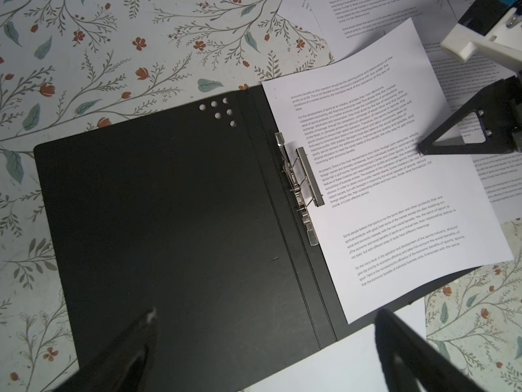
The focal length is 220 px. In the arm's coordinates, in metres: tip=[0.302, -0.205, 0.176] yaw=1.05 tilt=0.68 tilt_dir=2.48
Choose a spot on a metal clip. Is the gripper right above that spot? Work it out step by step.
Metal clip: at (301, 177)
Going straight down, the gripper lands at: (248, 274)
Gap right in the image ≈ 0.066 m
Gap up in the image ≈ 0.108 m
Image right, in the arm's axes = (cos(yaw), sin(yaw)) = (cos(1.05), sin(1.05)) = (0.498, 0.867)
Image up, in the arm's axes = (-sin(yaw), cos(yaw)) = (-0.867, 0.498)
Move = gap right × image right + gap up × image up = 0.066 × (0.498, 0.867) + 0.108 × (-0.867, 0.498) = (-0.061, 0.111) m
New position = tip + move = (0.302, -0.205) + (-0.061, 0.111) = (0.241, -0.094) m
Length of the move = √((-0.061)² + 0.111²) = 0.127 m
Lined up (within 0.02 m)? 0.127 ≥ 0.02, so no
